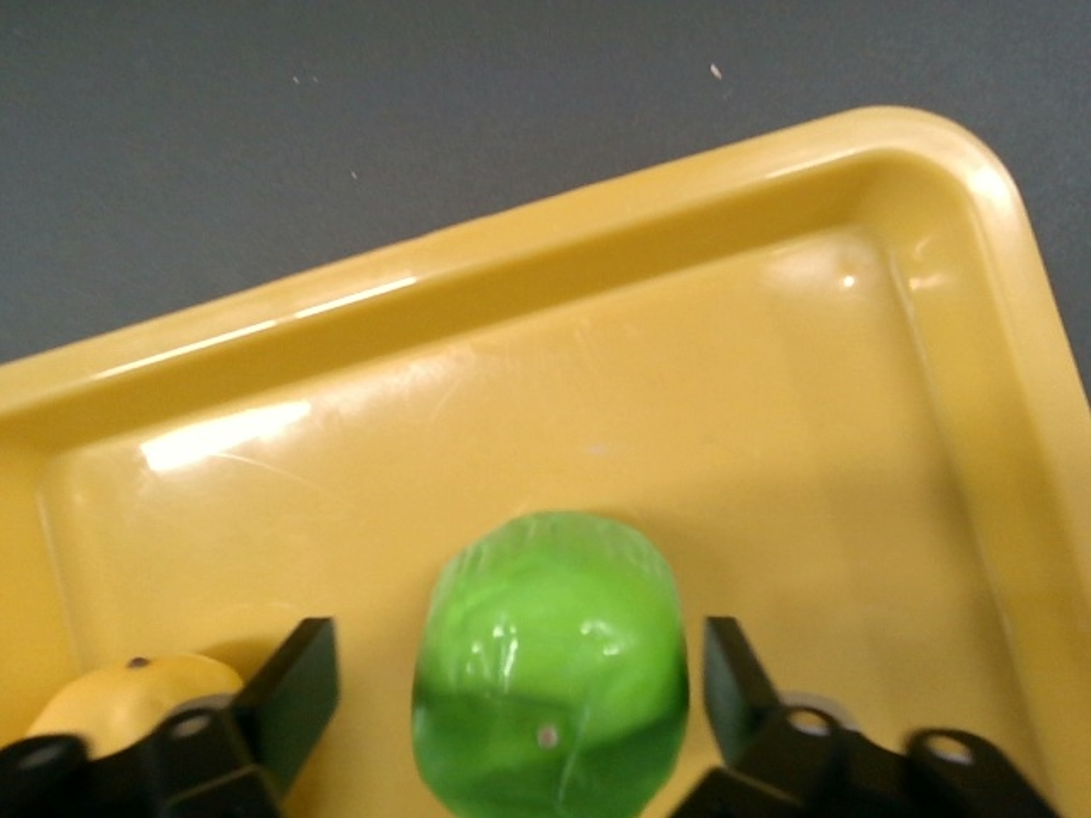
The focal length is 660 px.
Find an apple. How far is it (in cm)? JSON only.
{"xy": [551, 665], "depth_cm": 13.0}
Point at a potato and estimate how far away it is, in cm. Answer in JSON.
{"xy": [120, 692], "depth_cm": 16.1}
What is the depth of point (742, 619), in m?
0.198
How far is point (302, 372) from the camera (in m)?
0.209
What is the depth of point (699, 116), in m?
0.204
